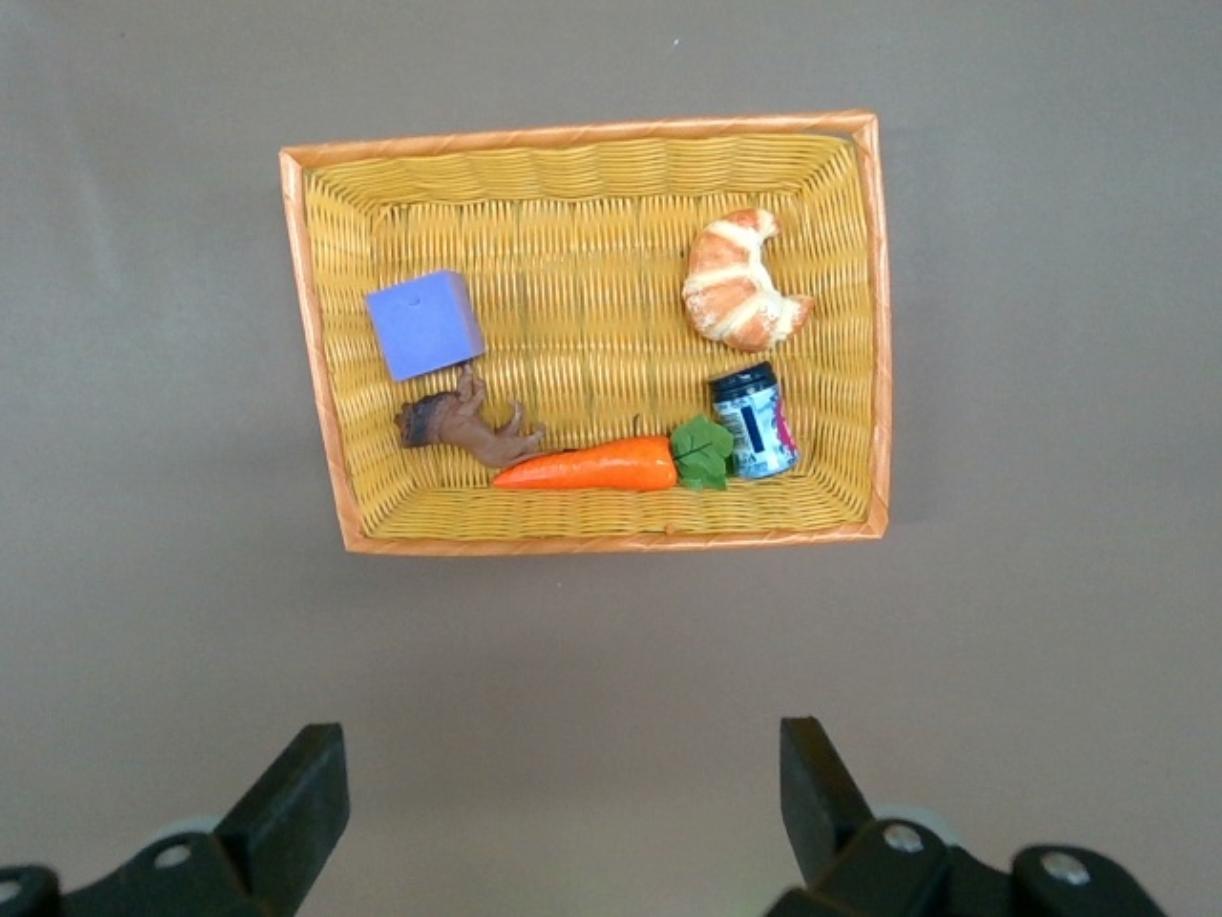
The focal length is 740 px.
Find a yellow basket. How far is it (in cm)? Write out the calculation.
Pixel: (566, 224)
Edge pixels: (309, 355), (888, 323)
Size in the image = sqrt((888 - 309)**2 + (355 - 323)**2) = 580 px
True size ~ 38.8 cm
Depth = focal length * true size / size in the image = 740 * 38.8 / 580 = 49.5 cm
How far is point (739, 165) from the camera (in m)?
0.496
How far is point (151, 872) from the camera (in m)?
0.099
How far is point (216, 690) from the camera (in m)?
0.622
